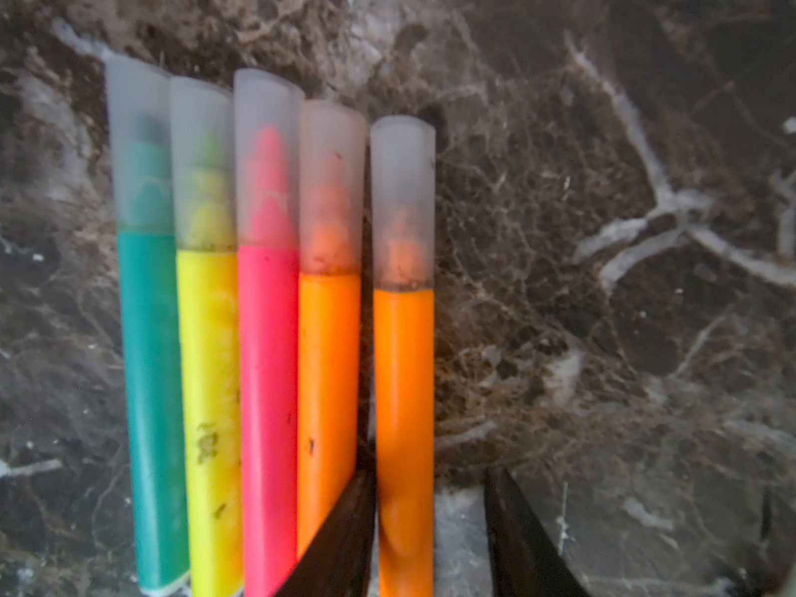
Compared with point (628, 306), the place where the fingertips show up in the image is lower.
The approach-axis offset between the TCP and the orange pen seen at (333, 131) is 20 millimeters.
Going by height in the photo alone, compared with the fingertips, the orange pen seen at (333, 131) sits higher.
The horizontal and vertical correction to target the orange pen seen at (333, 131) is 22 millimeters to the left and 85 millimeters up.
